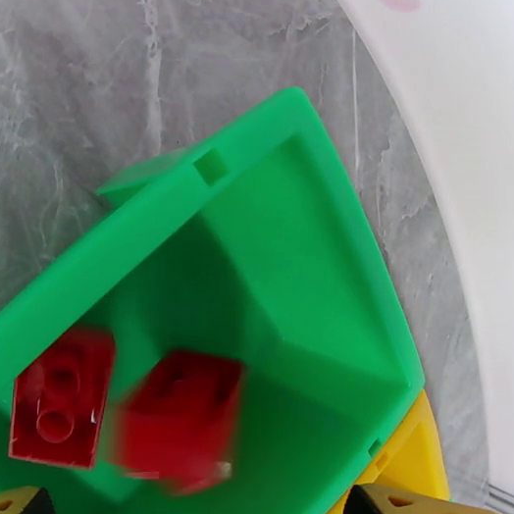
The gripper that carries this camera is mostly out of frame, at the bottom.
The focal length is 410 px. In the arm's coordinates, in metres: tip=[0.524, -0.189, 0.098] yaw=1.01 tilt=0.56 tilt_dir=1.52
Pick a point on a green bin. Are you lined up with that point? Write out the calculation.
Green bin: pixel (233, 248)
Spot straight below the gripper: (135, 424)
Error right in the image: about 0.053 m
Error up in the image: about 0.055 m
Image right, in the arm's axes = (cos(yaw), sin(yaw)) = (cos(1.01), sin(1.01)) = (0.532, 0.847)
Image up, in the arm's axes = (-sin(yaw), cos(yaw)) = (-0.847, 0.532)
Move = error right * image right + error up * image up = 0.053 * (0.532, 0.847) + 0.055 * (-0.847, 0.532) = (-0.018, 0.074) m
Goal = tip + move = (0.524, -0.189) + (-0.018, 0.074) = (0.506, -0.115) m
Distance to move = sqrt((-0.018)^2 + 0.074^2) = 0.076 m
Lined up (within 0.02 m)? 0.076 >= 0.02, so no
